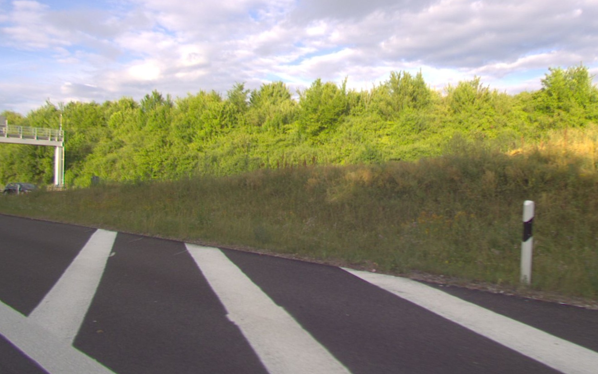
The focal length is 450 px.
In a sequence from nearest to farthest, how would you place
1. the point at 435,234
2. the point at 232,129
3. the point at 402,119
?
the point at 435,234 → the point at 402,119 → the point at 232,129

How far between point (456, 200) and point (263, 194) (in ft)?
20.9

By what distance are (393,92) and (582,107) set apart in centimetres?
2033

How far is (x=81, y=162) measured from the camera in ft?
210

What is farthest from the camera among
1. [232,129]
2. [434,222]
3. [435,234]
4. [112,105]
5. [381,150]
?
[112,105]

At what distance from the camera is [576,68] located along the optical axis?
157 ft

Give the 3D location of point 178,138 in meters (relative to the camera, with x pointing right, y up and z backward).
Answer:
(-14.11, 5.64, -55.20)

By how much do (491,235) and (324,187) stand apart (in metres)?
5.72

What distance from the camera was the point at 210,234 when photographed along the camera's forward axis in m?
10.9

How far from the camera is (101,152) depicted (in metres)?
63.4

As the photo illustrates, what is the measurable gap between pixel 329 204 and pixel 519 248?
18.1ft

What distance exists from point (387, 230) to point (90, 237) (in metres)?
7.08

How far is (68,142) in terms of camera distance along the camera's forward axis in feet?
217

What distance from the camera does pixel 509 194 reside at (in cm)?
903

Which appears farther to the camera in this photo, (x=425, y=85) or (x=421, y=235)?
(x=425, y=85)

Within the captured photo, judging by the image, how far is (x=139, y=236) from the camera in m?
11.2

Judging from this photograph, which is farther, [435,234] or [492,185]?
[492,185]

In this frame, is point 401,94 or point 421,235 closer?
point 421,235

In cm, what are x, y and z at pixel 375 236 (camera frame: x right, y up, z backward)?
(159, -100, -922)

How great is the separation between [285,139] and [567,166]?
4578cm

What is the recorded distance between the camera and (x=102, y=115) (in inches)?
3182

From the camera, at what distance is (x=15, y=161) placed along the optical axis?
71.4 m

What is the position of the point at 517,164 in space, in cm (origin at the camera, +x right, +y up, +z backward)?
(477, 47, -940)
